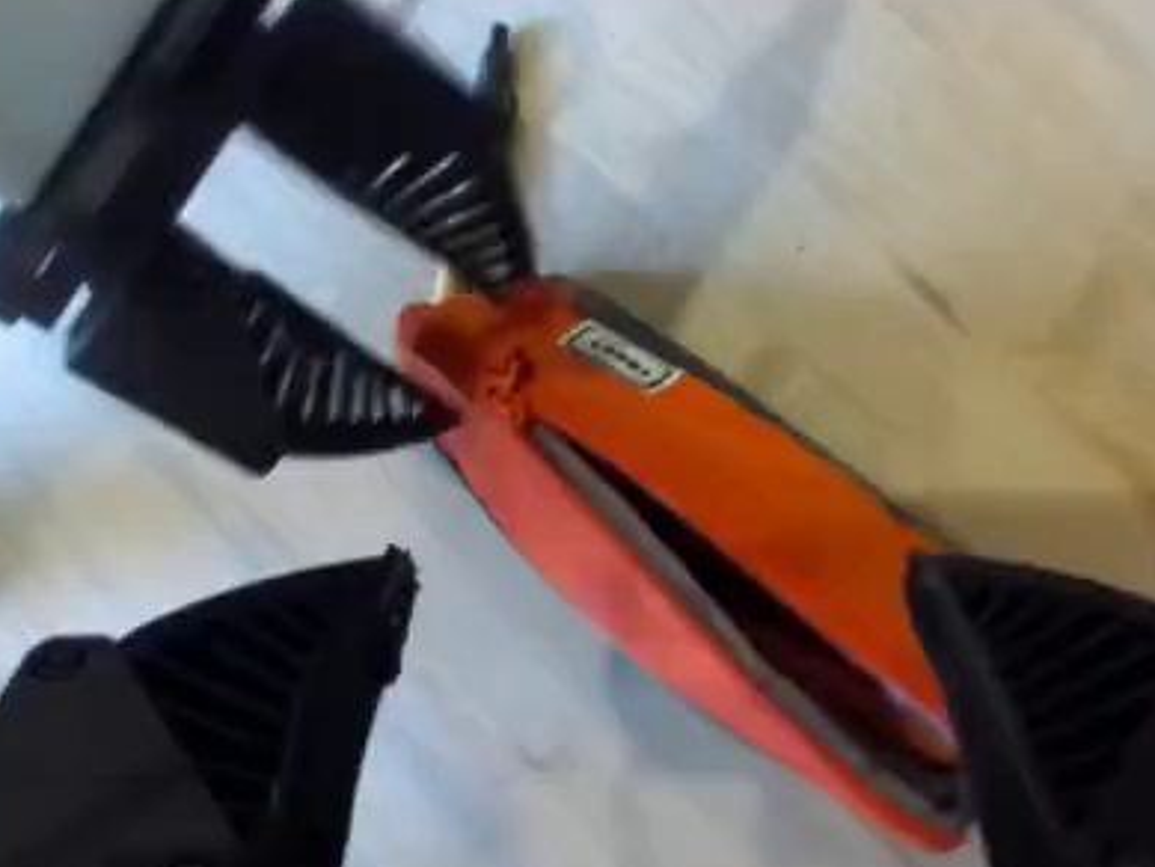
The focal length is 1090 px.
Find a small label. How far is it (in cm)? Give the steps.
Pixel: (589, 339)
Edges: (573, 330), (669, 383)
Apparent size = sqrt((669 - 573)**2 + (383 - 330)**2) = 110 px
Actual size ~ 3.5 cm
Distance = focal length * actual size / apparent size = 1090 * 3.5 / 110 = 34.7 cm
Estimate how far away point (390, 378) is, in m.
0.296
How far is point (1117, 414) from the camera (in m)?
0.353
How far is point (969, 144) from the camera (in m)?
0.362
